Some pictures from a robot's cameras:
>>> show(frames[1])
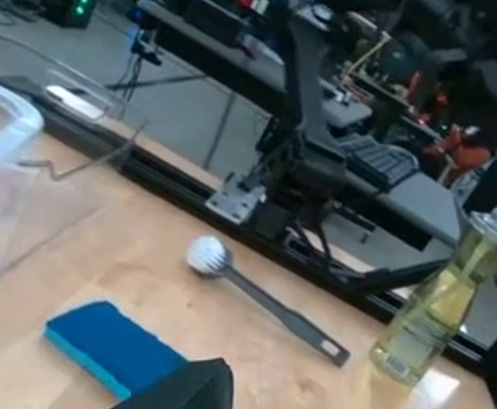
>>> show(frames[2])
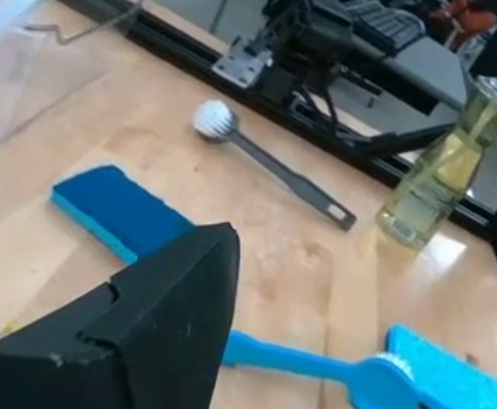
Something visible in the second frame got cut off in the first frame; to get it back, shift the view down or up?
down
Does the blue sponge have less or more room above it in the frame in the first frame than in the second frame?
more
